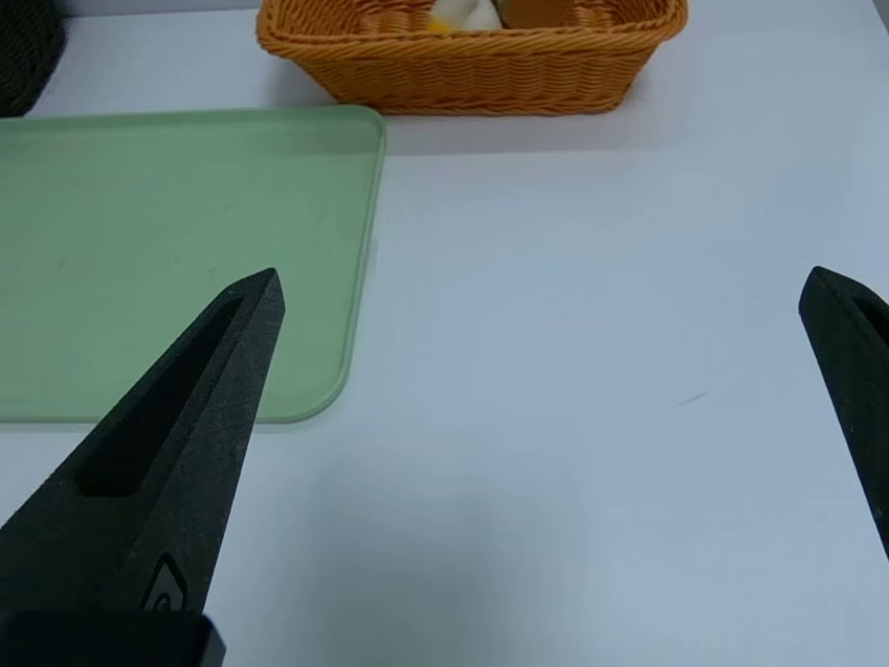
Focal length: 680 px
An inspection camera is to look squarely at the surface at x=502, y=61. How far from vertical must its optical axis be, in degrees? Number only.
63
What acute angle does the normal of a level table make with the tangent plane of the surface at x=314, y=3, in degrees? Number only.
18
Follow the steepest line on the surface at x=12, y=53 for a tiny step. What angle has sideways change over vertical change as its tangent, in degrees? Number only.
14
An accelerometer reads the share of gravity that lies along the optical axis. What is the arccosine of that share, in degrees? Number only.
34
